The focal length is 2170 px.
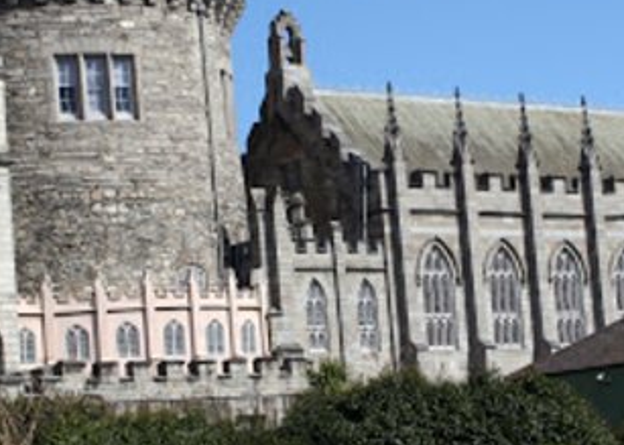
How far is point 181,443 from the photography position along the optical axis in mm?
46246

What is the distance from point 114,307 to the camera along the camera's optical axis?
6411 cm

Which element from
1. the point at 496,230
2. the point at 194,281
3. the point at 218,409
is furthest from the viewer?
the point at 496,230

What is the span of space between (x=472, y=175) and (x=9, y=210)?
23.3 m

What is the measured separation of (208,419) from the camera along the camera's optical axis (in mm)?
51397

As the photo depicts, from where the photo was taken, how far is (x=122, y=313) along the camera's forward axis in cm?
6429

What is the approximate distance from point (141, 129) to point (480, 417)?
20.8 meters

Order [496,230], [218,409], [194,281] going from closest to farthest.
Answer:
[218,409], [194,281], [496,230]

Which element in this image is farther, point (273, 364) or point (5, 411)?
point (273, 364)

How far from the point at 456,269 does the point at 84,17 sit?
1803cm

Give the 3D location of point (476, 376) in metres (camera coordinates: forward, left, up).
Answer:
(52.23, -3.96, -3.72)

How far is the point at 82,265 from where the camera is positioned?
2596 inches

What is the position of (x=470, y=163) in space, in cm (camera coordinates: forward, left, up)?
(7835, -572, 213)

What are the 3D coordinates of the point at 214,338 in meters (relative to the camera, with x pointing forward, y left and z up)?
(66.06, 2.96, -3.52)

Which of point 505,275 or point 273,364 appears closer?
point 273,364

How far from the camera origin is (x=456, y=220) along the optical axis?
77863 millimetres

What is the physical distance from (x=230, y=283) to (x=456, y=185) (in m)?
13.9

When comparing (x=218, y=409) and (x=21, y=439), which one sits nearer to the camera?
(x=21, y=439)

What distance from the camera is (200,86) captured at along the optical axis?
227 ft

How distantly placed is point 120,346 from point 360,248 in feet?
43.2

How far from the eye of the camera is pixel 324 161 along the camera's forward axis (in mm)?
78313

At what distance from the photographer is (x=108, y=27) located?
67.2 metres

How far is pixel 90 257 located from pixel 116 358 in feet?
13.7
